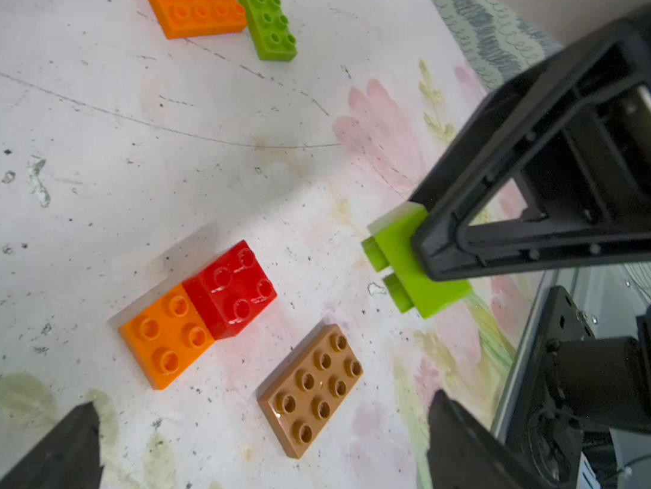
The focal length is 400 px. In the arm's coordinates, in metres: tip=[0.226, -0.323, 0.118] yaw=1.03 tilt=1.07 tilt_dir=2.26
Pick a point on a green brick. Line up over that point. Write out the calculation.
Green brick: at (276, 45)
Spot straight below the gripper: (138, 431)
Error right in the picture ~ 0.056 m
Error up in the picture ~ 0.229 m
Picture right, in the arm's axes = (cos(yaw), sin(yaw)) = (cos(1.03), sin(1.03)) = (0.515, 0.857)
Picture up, in the arm's axes = (-sin(yaw), cos(yaw)) = (-0.857, 0.515)
Move = error right * picture right + error up * picture up = 0.056 * (0.515, 0.857) + 0.229 * (-0.857, 0.515) = (-0.167, 0.166) m
Goal = tip + move = (0.226, -0.323) + (-0.167, 0.166) = (0.059, -0.157) m
Distance to move = sqrt((-0.167)**2 + 0.166**2) = 0.235 m
Lined up before moving (within 0.02 m)? 0.235 >= 0.02, so no
